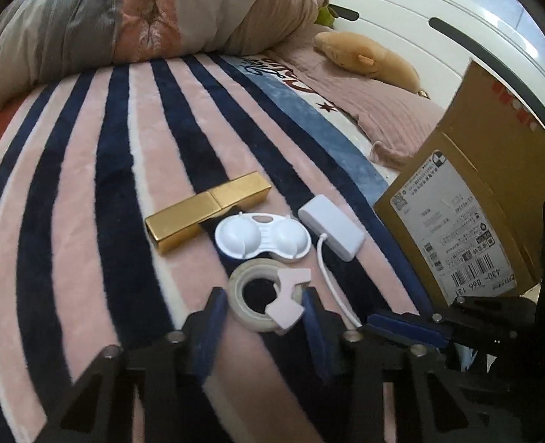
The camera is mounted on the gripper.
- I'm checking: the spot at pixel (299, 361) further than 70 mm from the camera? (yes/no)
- yes
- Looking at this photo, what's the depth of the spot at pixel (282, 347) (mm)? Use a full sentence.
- The spot at pixel (282, 347) appears at a camera distance of 112 mm.
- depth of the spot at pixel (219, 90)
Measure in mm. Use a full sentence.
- The photo places the spot at pixel (219, 90) at a depth of 284 mm.
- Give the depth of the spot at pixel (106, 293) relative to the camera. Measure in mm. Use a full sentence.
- The camera sees the spot at pixel (106, 293) at a depth of 95 mm.
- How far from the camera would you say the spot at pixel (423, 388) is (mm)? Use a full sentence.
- The spot at pixel (423, 388) sits 46 mm from the camera.
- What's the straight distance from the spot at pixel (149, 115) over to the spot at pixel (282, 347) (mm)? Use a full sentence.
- The real-world distance between the spot at pixel (149, 115) and the spot at pixel (282, 347) is approximately 245 mm.
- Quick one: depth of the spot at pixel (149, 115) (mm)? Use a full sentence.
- In this image, the depth of the spot at pixel (149, 115) is roughly 201 mm.
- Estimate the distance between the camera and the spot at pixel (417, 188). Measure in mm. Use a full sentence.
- The spot at pixel (417, 188) appears at a camera distance of 169 mm.
